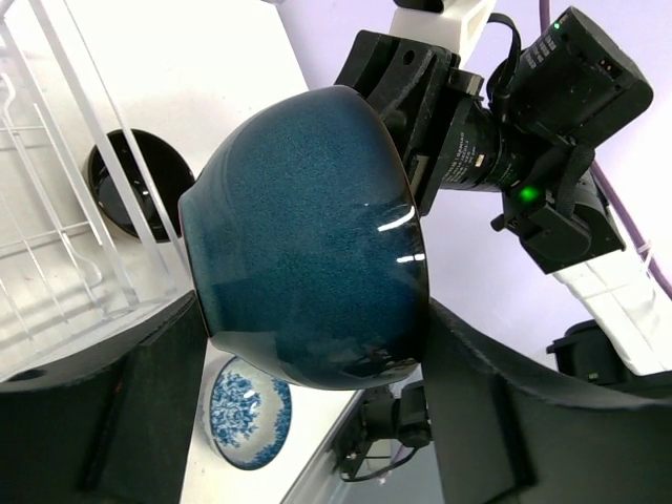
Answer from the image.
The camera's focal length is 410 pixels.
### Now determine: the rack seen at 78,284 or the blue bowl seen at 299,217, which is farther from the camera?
Between the blue bowl seen at 299,217 and the rack seen at 78,284, the one that lies farther from the camera is the rack.

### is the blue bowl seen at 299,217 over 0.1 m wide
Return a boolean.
False

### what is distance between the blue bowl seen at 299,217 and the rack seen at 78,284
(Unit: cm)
The blue bowl seen at 299,217 and the rack seen at 78,284 are 34.2 cm apart.

